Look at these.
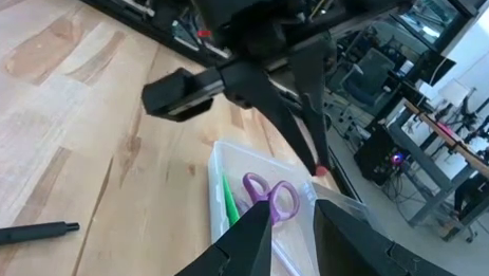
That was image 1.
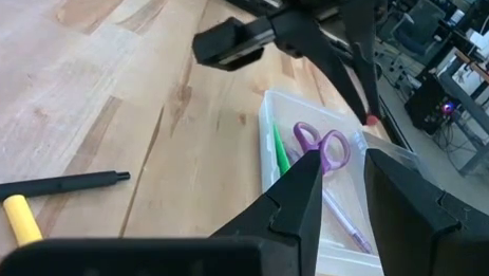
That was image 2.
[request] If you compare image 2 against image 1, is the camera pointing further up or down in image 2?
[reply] Down.
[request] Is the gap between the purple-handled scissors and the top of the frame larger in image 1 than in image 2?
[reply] Yes.
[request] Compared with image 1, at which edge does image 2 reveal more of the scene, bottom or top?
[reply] Bottom.
